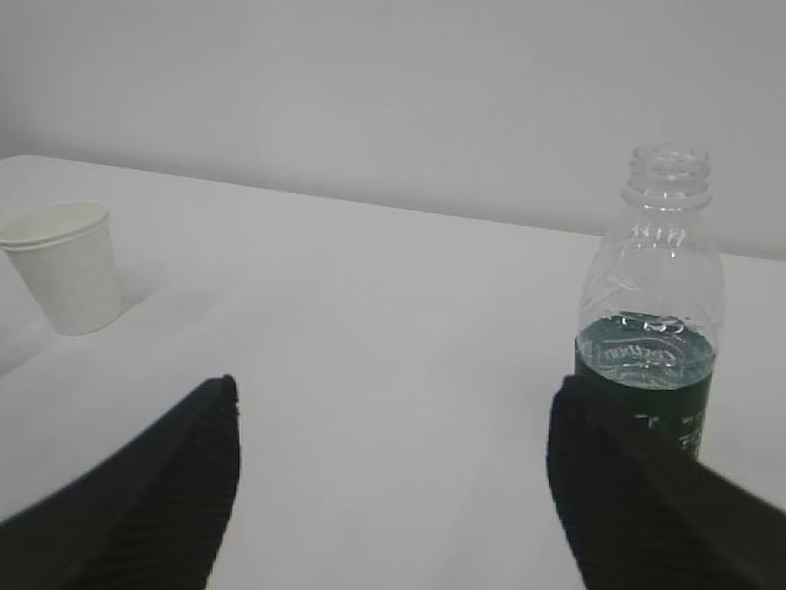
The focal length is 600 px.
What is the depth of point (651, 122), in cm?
48.1
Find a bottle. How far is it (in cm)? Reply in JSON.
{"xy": [652, 331], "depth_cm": 24.7}
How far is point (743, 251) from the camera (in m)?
0.50
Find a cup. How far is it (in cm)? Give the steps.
Pixel: (63, 268)
Edges: (49, 206), (79, 334)
Span in the image = √((79 - 49)² + (334 - 206)²) = 131 px
True span ≈ 10.1 cm
Depth = focal length · true span / span in the image = 600 · 10.1 / 131 = 46.3 cm
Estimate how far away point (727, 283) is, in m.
0.46
